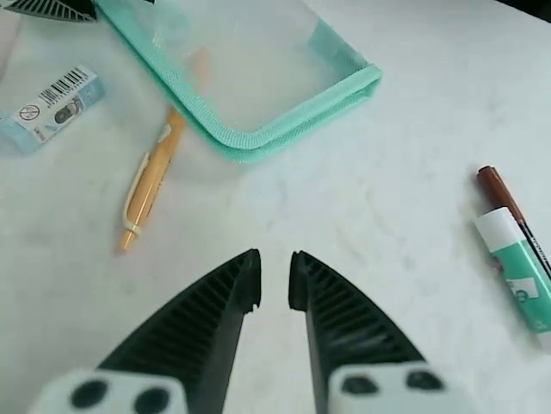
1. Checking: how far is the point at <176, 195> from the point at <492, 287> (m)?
approximately 0.199m
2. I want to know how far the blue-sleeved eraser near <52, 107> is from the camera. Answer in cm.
approximately 23.6cm
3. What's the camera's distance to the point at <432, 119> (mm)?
approximately 283mm
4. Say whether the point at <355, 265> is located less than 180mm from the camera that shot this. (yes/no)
no
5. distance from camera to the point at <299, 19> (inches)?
approximately 12.2in
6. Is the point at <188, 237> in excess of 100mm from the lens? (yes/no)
yes
